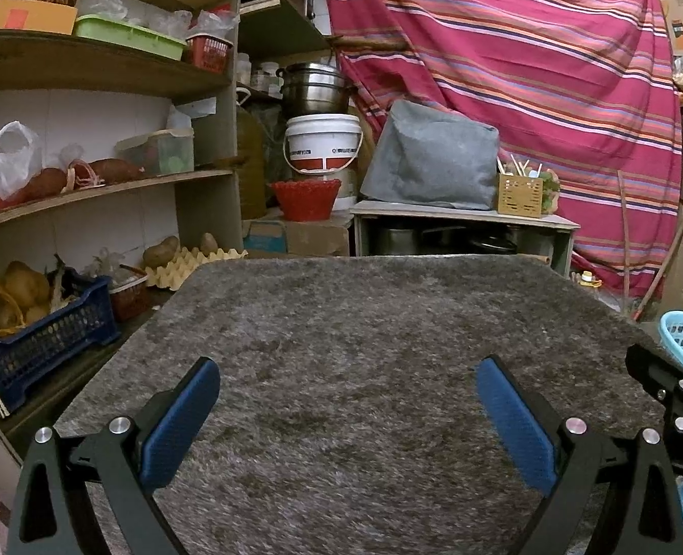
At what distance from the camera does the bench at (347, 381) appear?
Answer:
11.7 in, roughly.
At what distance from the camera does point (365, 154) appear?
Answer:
47.5 in, roughly.
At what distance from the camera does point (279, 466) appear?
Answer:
7.8 in, roughly.
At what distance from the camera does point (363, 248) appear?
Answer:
41.5 in, roughly.
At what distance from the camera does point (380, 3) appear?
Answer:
38.5 in, roughly.
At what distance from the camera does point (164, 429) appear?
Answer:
2.7 in, roughly.
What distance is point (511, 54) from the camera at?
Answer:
The depth is 37.2 in.
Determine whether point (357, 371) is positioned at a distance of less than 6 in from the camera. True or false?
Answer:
false
